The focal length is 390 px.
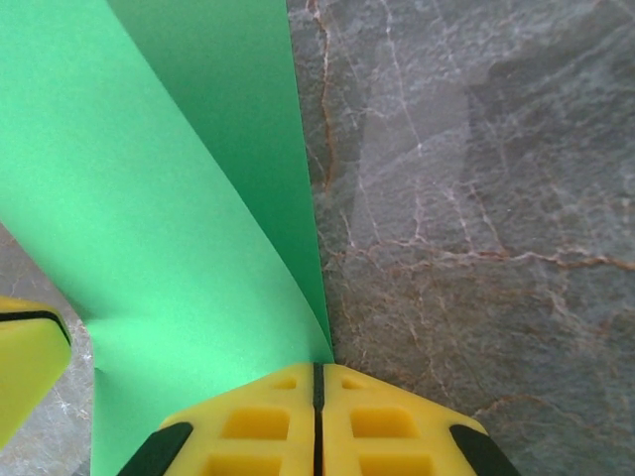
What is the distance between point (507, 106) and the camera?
6.2 cm

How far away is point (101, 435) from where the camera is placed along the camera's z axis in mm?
148

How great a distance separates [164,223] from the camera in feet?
0.333

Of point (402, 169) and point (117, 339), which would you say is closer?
point (402, 169)

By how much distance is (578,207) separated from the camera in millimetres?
61

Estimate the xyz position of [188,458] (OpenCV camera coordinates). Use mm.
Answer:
(-19, 31, 53)

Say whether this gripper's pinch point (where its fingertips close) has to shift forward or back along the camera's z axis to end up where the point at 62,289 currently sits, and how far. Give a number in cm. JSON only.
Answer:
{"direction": "forward", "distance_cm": 4.5}

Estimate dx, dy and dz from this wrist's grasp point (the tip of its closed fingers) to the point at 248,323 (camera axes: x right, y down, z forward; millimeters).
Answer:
(-19, -13, 4)

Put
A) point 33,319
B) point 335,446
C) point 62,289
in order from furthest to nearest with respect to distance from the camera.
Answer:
point 62,289, point 33,319, point 335,446

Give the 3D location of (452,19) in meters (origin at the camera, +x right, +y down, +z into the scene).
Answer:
(0.021, -0.035, 0.063)

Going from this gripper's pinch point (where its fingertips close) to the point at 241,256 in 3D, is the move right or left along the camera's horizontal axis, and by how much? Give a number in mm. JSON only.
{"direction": "left", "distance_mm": 19}

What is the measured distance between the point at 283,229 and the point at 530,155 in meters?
0.050

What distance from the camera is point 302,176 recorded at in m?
0.082

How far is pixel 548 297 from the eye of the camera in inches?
2.60

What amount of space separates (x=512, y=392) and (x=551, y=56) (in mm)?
59

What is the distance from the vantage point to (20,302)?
0.122 metres

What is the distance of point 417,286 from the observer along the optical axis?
3.01 inches

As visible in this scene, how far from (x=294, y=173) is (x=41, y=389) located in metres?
0.093

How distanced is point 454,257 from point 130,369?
0.365ft

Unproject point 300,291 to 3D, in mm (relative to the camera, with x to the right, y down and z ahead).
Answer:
(-5, 13, 89)

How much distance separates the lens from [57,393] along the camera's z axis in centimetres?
16.2

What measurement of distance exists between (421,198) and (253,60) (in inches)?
1.74

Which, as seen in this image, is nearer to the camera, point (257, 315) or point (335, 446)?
point (335, 446)

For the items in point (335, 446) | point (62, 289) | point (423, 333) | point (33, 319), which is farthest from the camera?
point (62, 289)

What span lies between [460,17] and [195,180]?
65mm

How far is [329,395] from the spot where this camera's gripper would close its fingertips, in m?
0.022

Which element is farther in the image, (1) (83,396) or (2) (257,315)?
(1) (83,396)
